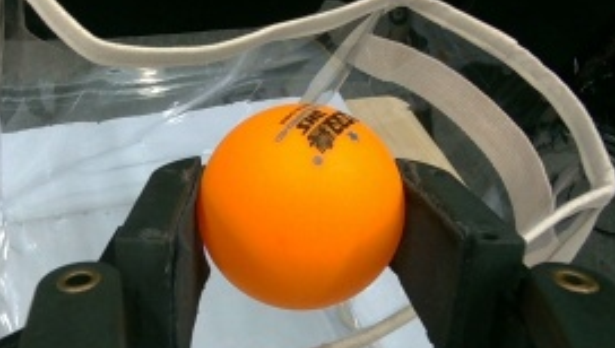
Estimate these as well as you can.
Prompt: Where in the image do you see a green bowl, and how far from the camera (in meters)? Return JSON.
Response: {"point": null, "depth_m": null}

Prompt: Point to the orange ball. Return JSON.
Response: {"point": [299, 204]}

